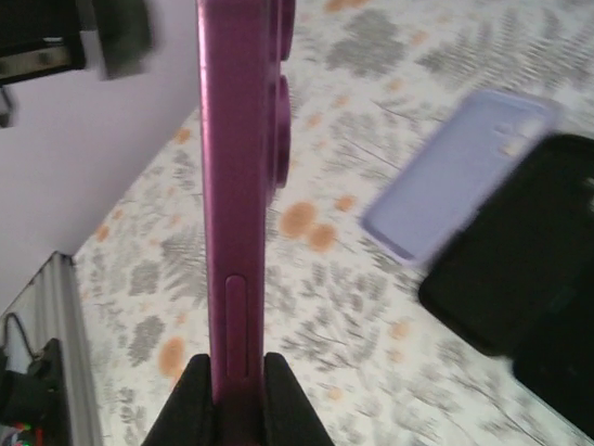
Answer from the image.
Measured from the camera, point (x=481, y=410) is 29.4 cm away.
Taking depth into account, point (x=191, y=182) and point (x=30, y=428) are 36.6 cm apart.
The picture puts point (x=86, y=264) at a depth of 70.5 cm.
Looking at point (x=571, y=81) and point (x=348, y=132), what sits nearer the lens is point (x=571, y=81).
From where the picture was taken, point (x=191, y=182) is about 62.5 cm away.
The camera is separated from point (x=30, y=428) by 52.8 cm.
In camera coordinates, point (x=197, y=257) has a depth of 53.5 cm.
